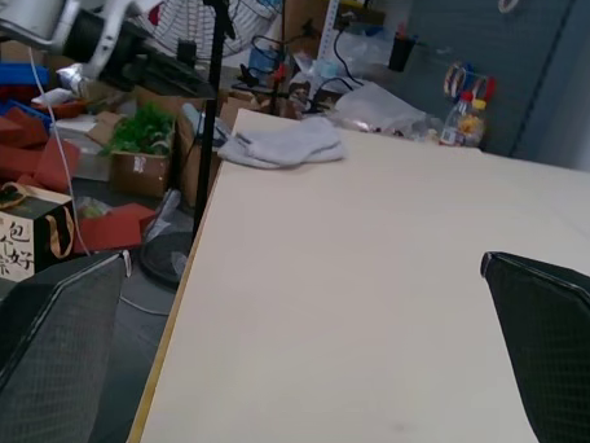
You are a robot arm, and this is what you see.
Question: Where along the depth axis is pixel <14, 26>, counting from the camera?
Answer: Around 39 centimeters.

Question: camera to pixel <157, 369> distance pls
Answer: Around 24 centimeters.

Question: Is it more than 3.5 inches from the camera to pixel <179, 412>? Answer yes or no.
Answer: Yes.

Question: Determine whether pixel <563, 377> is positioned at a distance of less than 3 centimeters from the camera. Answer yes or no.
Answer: No.

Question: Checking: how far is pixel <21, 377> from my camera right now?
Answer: Around 6 centimeters.

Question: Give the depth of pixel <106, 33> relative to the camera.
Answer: Around 43 centimeters.

